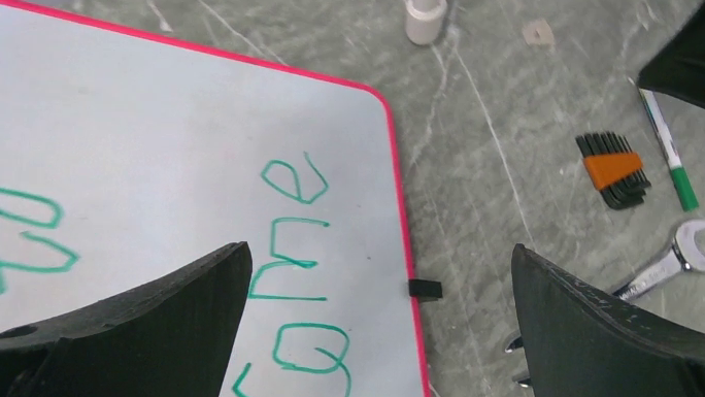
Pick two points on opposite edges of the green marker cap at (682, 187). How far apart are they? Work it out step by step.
Actual size ≈ 4.0 cm
Edges: (675, 168), (692, 209)
Size in the image = √((692 − 675)² + (209 − 168)²) = 44 px
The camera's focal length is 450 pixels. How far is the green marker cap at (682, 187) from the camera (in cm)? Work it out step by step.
Distance from the camera = focal length × actual size / size in the image = 450 × 4.0 / 44 = 40.9 cm
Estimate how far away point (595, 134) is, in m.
0.42
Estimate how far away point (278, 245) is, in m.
0.30
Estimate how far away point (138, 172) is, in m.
0.27
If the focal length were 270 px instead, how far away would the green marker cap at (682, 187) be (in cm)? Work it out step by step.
Distance from the camera = focal length × actual size / size in the image = 270 × 4.0 / 44 = 24.5 cm
